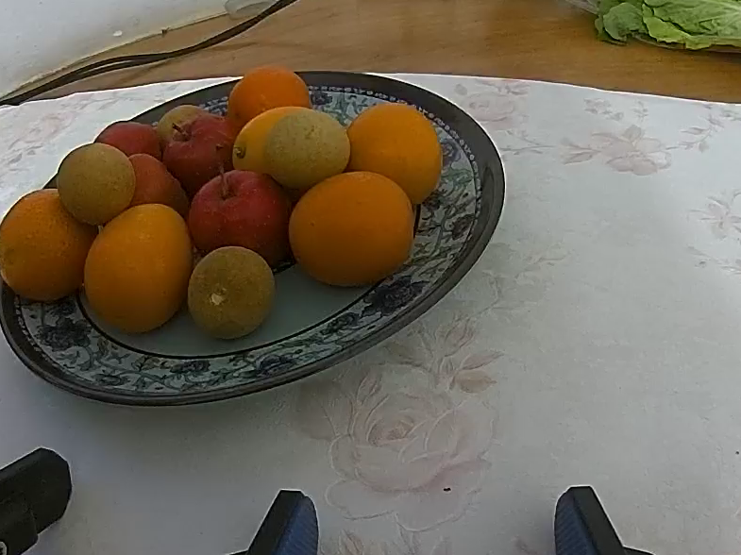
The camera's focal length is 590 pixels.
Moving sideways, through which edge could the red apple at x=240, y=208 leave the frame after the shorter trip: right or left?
left
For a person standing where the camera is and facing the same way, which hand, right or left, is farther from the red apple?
right
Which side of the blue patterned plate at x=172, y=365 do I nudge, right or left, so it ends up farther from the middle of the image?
right
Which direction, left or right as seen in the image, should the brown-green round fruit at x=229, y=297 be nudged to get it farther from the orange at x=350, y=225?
left
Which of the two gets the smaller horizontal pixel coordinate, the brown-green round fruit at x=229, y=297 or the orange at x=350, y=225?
the brown-green round fruit
